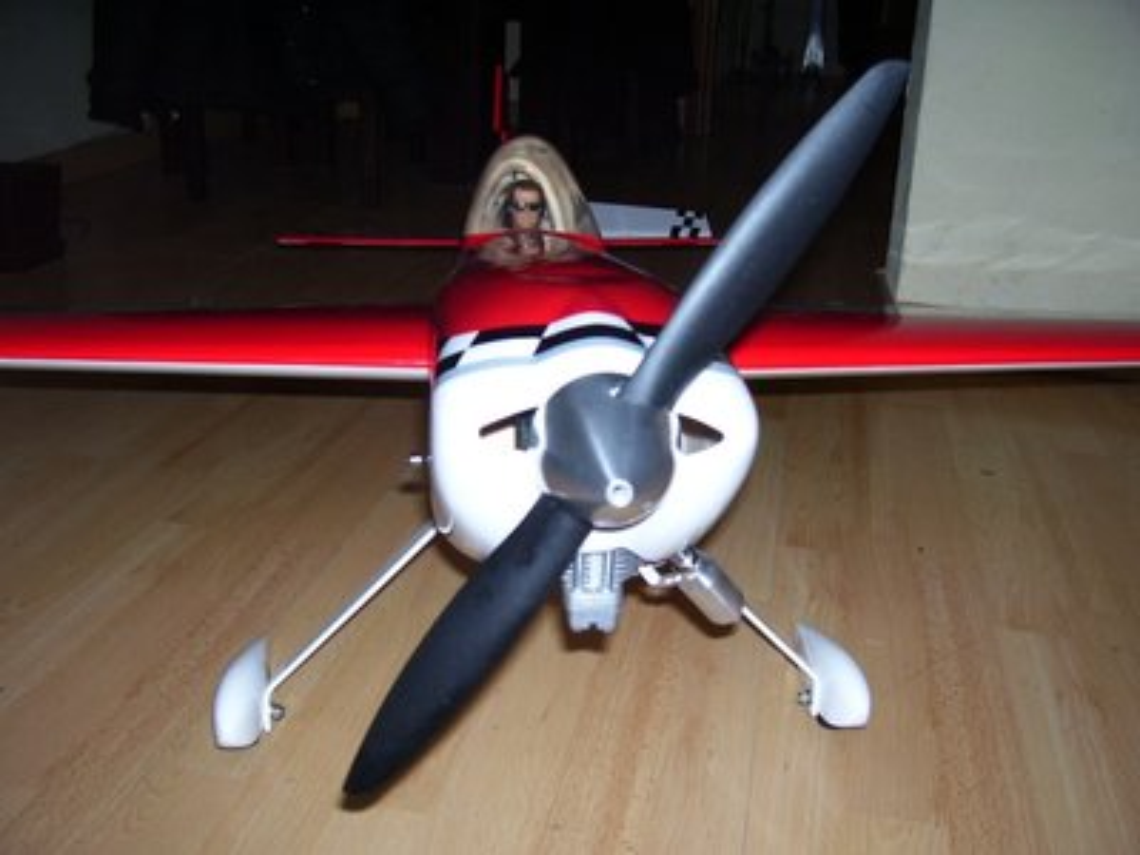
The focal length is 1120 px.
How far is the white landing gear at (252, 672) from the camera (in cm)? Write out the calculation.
Endpoints: (426, 524), (232, 748)
Actual size ≈ 20.6 cm
Size in the image = √((426 - 232)² + (748 - 524)²) = 296 px
Depth = focal length · actual size / size in the image = 1120 · 20.6 / 296 = 77.9 cm
